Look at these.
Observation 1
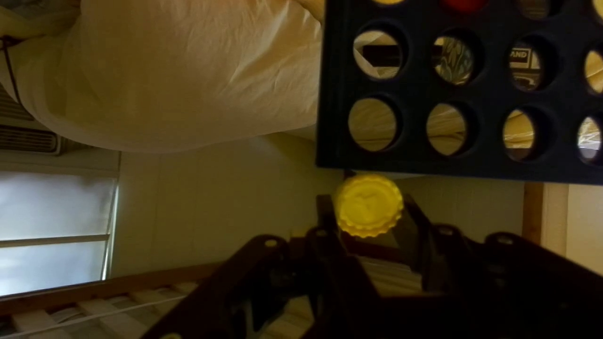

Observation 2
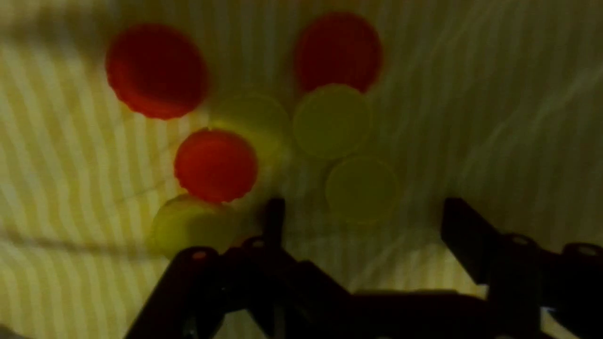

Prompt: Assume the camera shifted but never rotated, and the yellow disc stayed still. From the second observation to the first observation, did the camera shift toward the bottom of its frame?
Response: no

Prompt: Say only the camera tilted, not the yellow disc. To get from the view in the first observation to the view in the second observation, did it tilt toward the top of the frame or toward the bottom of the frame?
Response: toward the bottom of the frame

